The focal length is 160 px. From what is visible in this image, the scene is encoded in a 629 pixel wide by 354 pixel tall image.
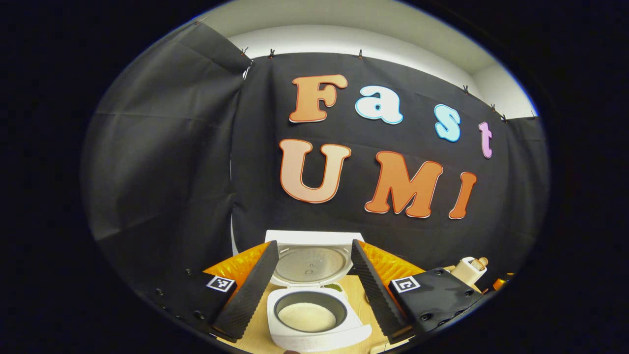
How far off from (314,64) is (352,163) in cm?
68.4

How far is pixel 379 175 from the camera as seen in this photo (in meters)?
0.633

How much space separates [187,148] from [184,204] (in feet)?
0.828

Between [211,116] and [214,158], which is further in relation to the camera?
[214,158]

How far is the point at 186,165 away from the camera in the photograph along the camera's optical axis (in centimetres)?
46.3

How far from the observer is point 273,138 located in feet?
2.475

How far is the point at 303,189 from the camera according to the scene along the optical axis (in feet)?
2.322

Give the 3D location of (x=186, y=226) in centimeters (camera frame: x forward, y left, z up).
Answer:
(46.4, 53.7, -22.4)

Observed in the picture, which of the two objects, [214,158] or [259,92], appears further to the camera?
[259,92]

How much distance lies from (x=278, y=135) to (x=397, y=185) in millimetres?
617

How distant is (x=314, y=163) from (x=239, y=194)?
1.481ft

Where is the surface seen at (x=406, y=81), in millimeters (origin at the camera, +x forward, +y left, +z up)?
(566, -479, 583)

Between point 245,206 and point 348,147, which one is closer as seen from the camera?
point 348,147

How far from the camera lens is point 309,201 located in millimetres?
708

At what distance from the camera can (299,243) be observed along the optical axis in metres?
0.186

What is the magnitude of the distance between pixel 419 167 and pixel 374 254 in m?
0.653

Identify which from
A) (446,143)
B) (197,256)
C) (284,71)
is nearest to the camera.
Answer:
(197,256)

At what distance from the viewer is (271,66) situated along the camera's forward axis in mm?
699

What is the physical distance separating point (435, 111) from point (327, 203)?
2.520 feet

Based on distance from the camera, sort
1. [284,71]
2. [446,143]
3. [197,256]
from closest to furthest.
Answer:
1. [197,256]
2. [446,143]
3. [284,71]

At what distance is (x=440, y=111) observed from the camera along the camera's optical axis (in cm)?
54.2

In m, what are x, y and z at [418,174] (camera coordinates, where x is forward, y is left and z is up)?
(0.594, -0.462, 0.027)

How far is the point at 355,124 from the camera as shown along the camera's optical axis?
0.647 m
